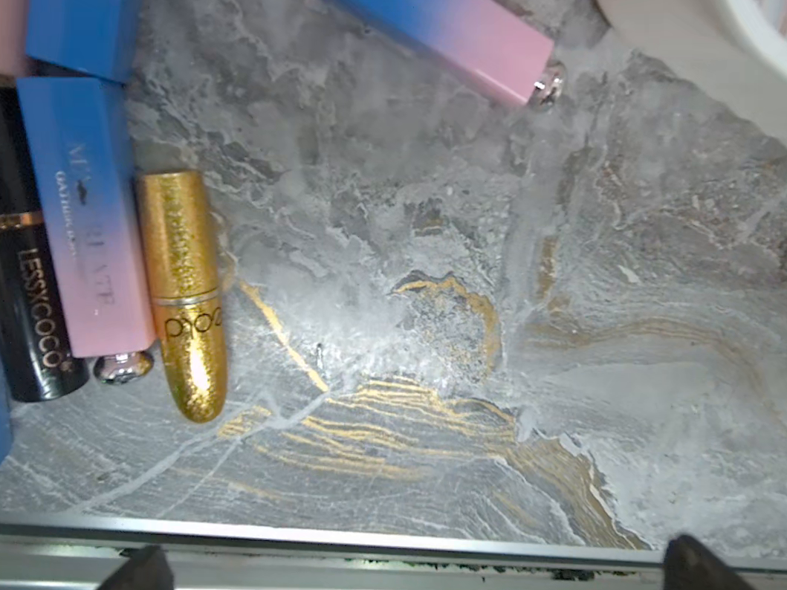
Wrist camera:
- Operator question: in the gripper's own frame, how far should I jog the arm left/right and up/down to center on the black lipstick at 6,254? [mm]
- 106 millimetres to the left / 35 millimetres up
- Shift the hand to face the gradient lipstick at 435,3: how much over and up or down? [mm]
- 5 millimetres to the right / 89 millimetres up
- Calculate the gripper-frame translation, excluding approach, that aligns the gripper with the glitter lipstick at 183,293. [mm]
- 67 millimetres to the left / 20 millimetres up
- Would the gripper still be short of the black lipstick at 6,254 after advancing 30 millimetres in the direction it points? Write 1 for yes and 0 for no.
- 1
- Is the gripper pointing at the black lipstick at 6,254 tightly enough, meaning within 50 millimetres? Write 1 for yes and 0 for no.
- 0
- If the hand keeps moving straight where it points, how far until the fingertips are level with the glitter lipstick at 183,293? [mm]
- ~63 millimetres
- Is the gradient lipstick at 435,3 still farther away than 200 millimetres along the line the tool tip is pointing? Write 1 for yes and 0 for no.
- 0
